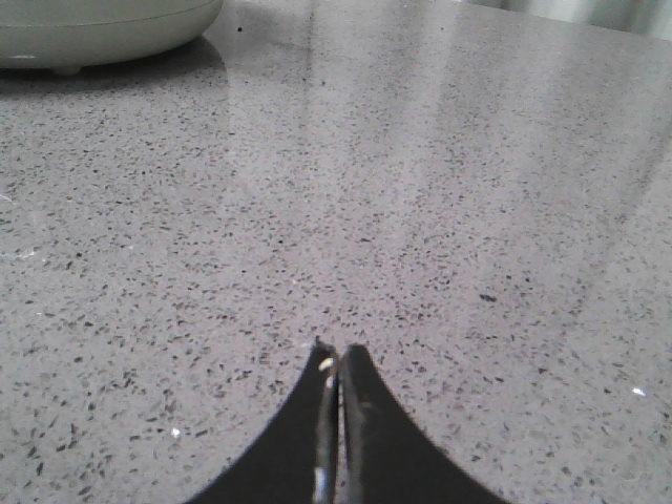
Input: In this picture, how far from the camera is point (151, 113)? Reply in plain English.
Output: It's about 29.1 cm away.
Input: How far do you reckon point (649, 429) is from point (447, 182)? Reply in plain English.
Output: That's roughly 14.3 cm.
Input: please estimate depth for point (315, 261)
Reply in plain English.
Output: Maybe 20.3 cm.
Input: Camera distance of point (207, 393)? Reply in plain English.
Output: 15.1 cm from the camera.
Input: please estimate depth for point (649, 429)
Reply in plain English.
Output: Maybe 15.7 cm.
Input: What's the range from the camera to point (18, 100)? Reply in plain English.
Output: 28.7 cm from the camera.
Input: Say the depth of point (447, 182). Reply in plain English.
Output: It's about 26.3 cm away.
